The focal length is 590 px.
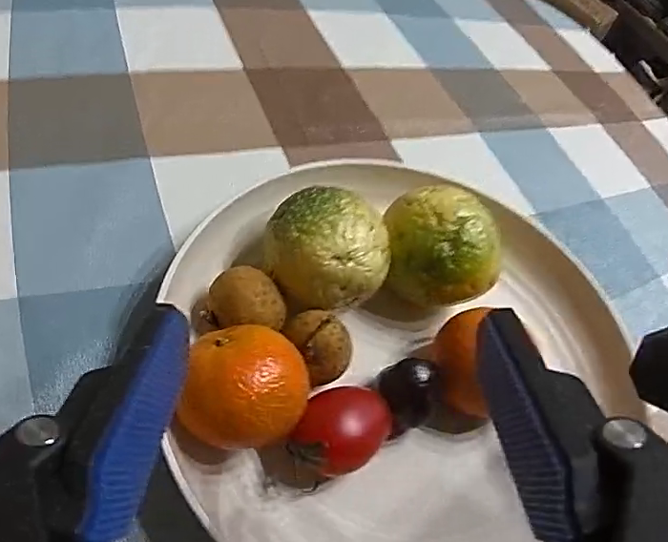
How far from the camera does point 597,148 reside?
0.437 meters

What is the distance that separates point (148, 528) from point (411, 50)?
1.259 ft

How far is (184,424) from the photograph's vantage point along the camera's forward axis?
19.8cm

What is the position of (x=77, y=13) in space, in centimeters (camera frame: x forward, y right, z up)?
(33.8, -17.3, 16.6)

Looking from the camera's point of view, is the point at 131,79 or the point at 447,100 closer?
the point at 131,79

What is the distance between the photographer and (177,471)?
180mm

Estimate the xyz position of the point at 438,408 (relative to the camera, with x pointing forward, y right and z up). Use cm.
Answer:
(25.3, 4.6, -6.2)

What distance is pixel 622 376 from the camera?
0.266 metres

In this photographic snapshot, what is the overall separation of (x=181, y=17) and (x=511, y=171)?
25.2cm

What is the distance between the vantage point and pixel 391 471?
0.231 m

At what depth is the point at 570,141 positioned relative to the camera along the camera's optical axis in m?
0.430

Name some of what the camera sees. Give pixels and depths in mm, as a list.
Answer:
- orange mandarin [243, 382]: 191 mm
- dark cherry [408, 391]: 227 mm
- red tomato [343, 426]: 206 mm
- cream plate [576, 292]: 293 mm

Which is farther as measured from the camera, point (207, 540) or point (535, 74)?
point (535, 74)

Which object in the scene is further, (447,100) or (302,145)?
(447,100)

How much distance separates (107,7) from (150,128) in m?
0.126

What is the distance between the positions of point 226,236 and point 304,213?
0.039m

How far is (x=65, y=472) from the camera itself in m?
0.076

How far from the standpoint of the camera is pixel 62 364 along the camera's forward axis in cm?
21.5
